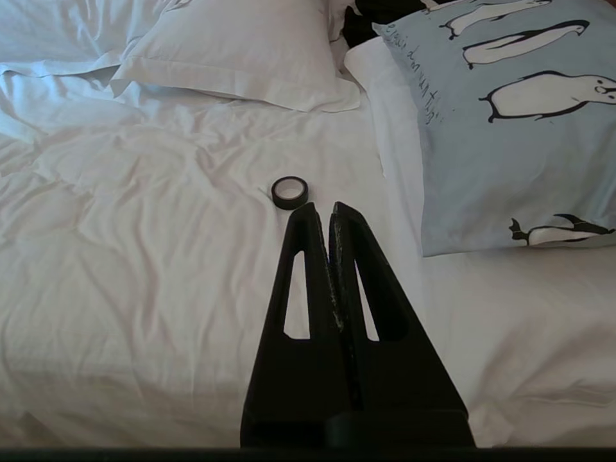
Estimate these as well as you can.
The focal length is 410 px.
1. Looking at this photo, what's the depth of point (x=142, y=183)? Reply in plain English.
That's 63.3 cm.
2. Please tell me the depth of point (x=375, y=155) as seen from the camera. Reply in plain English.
Around 70.4 cm.
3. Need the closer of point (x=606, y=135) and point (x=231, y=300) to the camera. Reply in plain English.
Point (x=606, y=135) sits closer.
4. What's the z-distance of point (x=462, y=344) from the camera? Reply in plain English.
Point (x=462, y=344) sits about 37.3 cm away.
